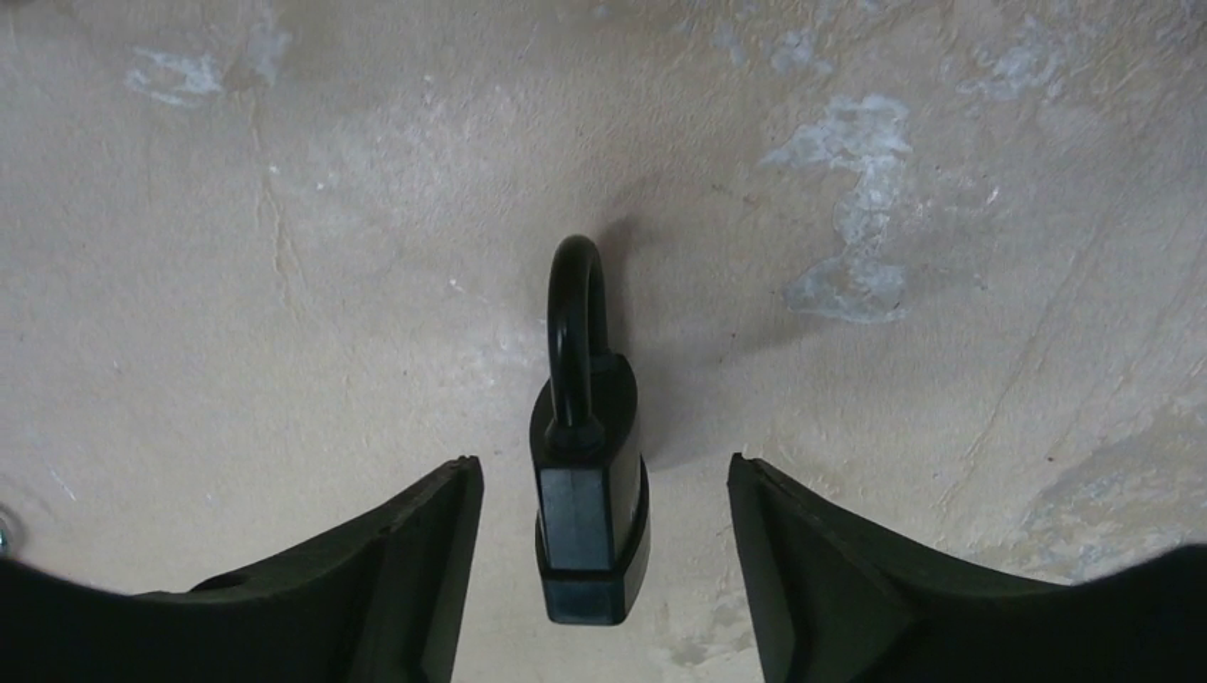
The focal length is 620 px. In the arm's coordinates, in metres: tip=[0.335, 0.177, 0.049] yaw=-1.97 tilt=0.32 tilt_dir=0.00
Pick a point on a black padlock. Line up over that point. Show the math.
Black padlock: at (592, 483)
Going straight down, the gripper lands at: (606, 459)
Error right in the image ≈ -0.001 m
Error up in the image ≈ 0.007 m, after correcting for the viewing angle (in raw pixels, the point is below the landing spot)
Image right, in the arm's axes = (cos(yaw), sin(yaw)) = (cos(-1.97), sin(-1.97)) = (-0.389, -0.921)
Image up, in the arm's axes = (-sin(yaw), cos(yaw)) = (0.921, -0.389)
Move = error right × image right + error up × image up = -0.001 × (-0.389, -0.921) + 0.007 × (0.921, -0.389) = (0.007, -0.002) m
Target = tip + move = (0.335, 0.177) + (0.007, -0.002) = (0.342, 0.175) m
Distance to move = √(0.007² + (-0.002)²) = 0.007 m
Lined up already (within 0.02 m)? 0.007 < 0.02, so yes
